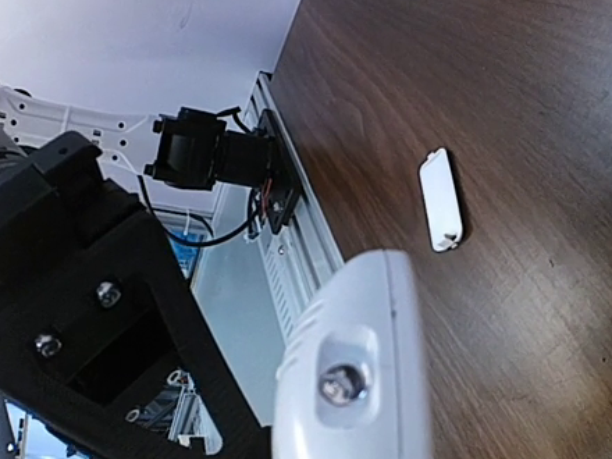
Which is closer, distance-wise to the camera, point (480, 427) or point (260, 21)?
point (480, 427)

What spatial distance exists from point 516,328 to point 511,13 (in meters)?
0.17

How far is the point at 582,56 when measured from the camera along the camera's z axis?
0.18 m

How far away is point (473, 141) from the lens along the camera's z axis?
255mm

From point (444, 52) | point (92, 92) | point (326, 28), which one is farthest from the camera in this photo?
point (92, 92)

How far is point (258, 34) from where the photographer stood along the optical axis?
2.130 ft

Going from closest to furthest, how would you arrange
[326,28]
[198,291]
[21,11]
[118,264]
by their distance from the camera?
[118,264], [326,28], [21,11], [198,291]

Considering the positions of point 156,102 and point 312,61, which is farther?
point 156,102

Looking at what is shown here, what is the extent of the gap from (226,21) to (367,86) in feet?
1.14

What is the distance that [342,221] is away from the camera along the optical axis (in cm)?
39.5

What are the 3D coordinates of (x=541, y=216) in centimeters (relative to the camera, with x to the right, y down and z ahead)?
(11.1, -0.5, 20.4)

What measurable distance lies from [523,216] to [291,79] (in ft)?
1.36

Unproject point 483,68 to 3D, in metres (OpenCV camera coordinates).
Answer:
(0.103, -0.093, 0.251)

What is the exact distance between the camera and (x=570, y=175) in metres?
0.19

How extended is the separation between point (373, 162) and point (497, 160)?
0.13 m

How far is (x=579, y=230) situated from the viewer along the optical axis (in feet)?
0.60

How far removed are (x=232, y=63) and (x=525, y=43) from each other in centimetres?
53.1

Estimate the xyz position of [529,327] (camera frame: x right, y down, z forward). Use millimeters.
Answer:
(104, 47, 201)

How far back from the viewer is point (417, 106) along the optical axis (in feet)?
1.02

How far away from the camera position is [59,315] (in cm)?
10.4

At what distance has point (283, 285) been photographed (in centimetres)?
49.1

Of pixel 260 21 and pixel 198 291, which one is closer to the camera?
pixel 260 21

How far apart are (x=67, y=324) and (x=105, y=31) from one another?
0.64 meters
